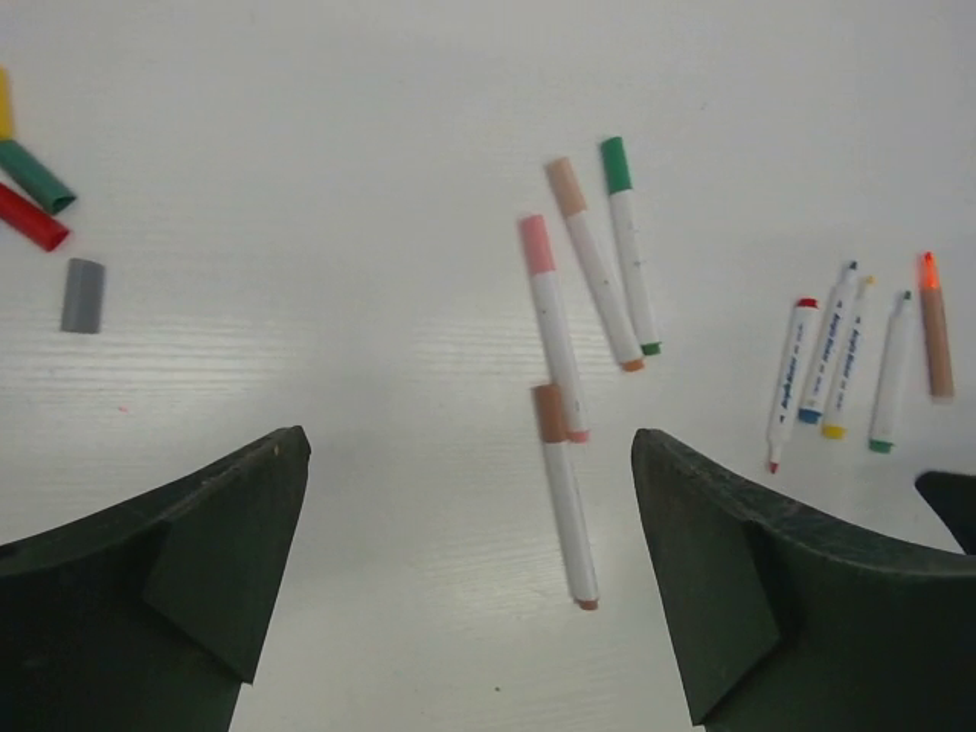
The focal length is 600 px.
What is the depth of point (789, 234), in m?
0.373
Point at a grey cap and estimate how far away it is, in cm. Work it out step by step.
Pixel: (86, 275)
Opposite edges: (79, 333), (87, 261)
Span in the image = √((87 - 79)² + (333 - 261)²) = 72 px
Real span ≈ 3.0 cm
Distance from the camera = focal length · real span / span in the image = 600 · 3.0 / 72 = 25.0 cm
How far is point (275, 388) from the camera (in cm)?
27.5
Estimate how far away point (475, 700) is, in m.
0.302
